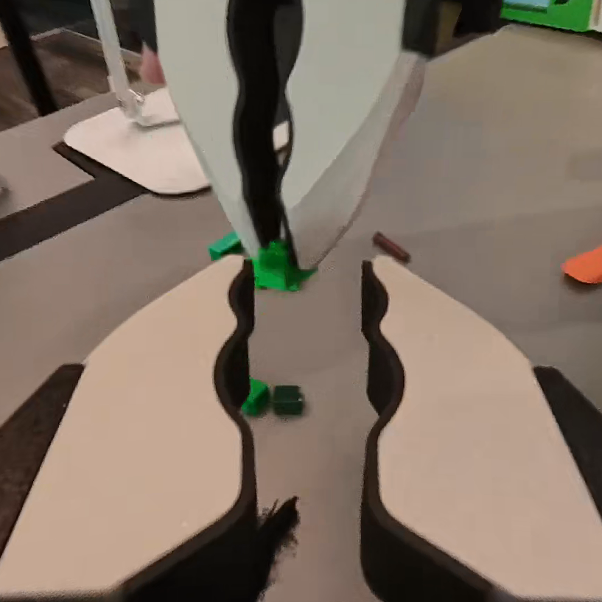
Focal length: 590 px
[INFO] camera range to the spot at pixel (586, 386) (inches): 8.7
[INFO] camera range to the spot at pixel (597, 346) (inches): 9.3
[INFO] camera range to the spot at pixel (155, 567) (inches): 2.6
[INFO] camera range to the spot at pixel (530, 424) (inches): 3.3
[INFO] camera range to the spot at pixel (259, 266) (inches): 5.9
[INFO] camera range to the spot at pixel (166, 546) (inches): 2.6
